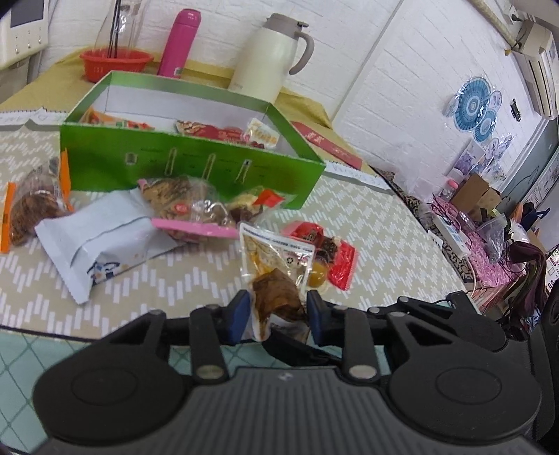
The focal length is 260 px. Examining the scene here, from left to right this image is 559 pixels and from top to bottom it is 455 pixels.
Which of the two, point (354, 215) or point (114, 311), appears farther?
point (354, 215)

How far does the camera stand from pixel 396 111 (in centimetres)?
87.6

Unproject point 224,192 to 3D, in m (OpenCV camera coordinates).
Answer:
(-0.066, -0.042, 0.264)

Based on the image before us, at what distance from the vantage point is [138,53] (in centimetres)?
44.9

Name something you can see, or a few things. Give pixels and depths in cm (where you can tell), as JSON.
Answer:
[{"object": "green box", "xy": [196, 165], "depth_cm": 22.6}, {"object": "clear snack pouch", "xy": [276, 266]}]

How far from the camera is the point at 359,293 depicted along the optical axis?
0.874 feet

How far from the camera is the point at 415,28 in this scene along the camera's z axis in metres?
0.618

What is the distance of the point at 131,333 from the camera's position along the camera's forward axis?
7.5 centimetres

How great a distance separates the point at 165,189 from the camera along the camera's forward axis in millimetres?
195

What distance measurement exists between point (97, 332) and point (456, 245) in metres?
0.948

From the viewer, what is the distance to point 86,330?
120mm

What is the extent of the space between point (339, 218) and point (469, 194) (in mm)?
1375

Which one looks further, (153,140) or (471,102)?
(471,102)

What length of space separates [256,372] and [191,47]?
74.5 cm

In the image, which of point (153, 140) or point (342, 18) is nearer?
point (153, 140)

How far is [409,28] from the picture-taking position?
0.617m

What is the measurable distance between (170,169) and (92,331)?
0.156m

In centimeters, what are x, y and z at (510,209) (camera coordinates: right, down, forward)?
(237.2, -24.8, 201.8)
